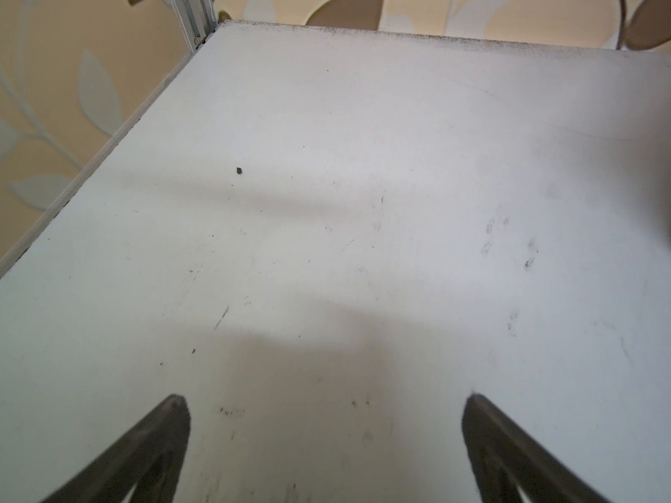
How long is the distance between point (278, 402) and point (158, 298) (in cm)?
9.2

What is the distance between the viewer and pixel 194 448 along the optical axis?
12.5 centimetres

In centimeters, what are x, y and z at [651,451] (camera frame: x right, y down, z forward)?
(13.7, 8.1, 12.6)

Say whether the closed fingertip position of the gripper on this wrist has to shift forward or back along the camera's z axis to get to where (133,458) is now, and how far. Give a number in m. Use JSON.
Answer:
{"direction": "back", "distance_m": 0.027}

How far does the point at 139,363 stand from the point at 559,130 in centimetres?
33.8

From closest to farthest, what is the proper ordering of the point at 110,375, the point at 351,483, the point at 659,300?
1. the point at 351,483
2. the point at 110,375
3. the point at 659,300

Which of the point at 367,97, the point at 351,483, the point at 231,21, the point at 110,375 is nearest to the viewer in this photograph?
the point at 351,483

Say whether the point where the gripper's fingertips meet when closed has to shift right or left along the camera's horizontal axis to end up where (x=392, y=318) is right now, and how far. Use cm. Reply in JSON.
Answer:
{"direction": "right", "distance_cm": 3.5}

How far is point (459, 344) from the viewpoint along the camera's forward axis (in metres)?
0.15

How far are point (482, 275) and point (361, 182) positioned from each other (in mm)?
99

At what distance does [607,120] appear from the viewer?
0.24 metres

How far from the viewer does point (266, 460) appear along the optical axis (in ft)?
0.40

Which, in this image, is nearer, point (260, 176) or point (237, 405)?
point (237, 405)

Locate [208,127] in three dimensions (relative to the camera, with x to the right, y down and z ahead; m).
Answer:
(-0.111, -0.102, 0.242)

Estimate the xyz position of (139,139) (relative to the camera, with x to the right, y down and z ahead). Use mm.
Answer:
(-168, -89, 234)

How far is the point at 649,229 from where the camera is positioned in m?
0.19

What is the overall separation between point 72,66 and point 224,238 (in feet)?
0.78

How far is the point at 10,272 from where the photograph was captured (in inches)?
6.67

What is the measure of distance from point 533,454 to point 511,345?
9.1cm

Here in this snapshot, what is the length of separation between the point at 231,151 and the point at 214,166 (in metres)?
0.02

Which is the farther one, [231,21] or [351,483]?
[231,21]

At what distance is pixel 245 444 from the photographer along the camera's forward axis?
0.13 metres

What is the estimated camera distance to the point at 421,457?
0.406 ft

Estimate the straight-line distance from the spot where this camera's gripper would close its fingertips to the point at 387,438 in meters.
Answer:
0.05

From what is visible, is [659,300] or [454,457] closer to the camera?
[454,457]

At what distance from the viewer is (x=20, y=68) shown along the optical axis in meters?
0.21

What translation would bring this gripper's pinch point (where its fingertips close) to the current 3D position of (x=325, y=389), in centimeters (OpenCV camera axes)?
(-0.1, 1.2, 4.3)
